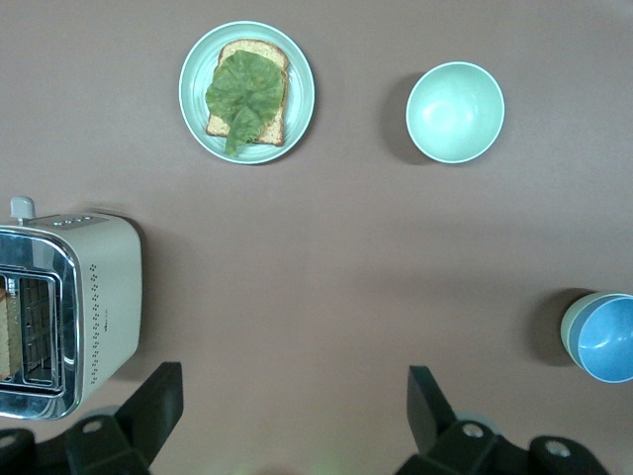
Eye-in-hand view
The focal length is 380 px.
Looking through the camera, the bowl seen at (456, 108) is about 565 mm away.
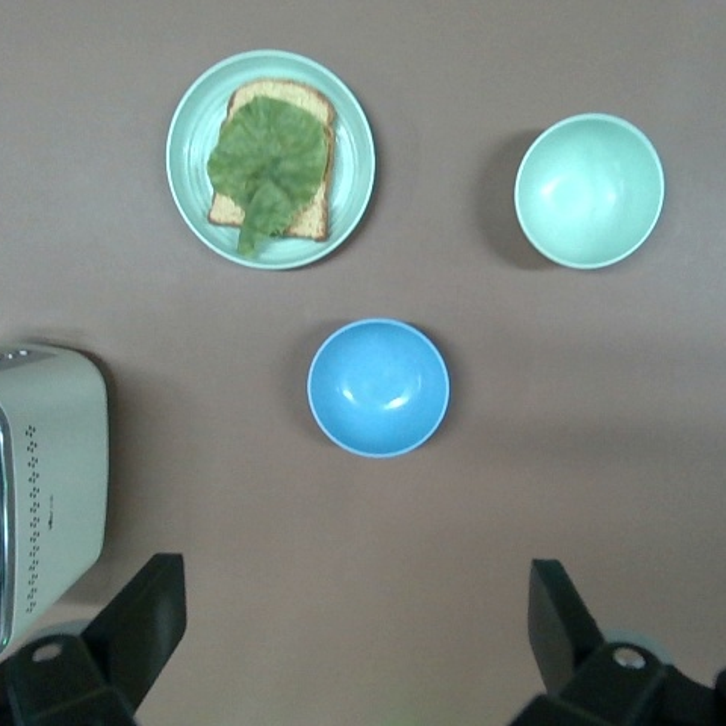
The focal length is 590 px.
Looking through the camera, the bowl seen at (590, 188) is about 569 mm away.
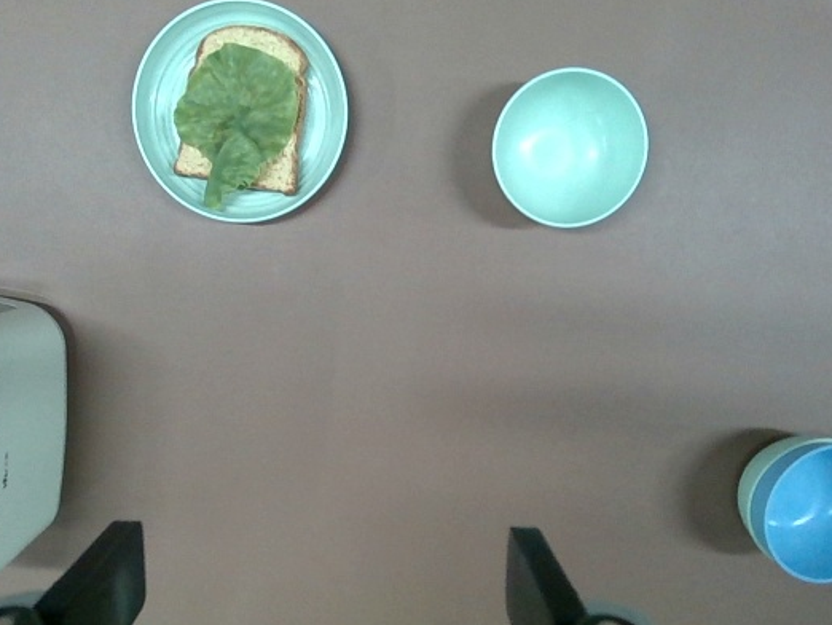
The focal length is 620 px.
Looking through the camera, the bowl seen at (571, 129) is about 572 mm away.
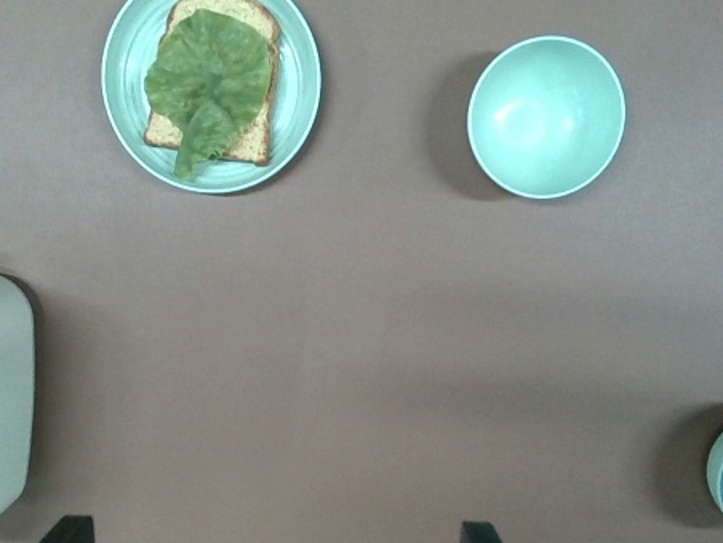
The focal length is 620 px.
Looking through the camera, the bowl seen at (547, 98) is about 566 mm away.
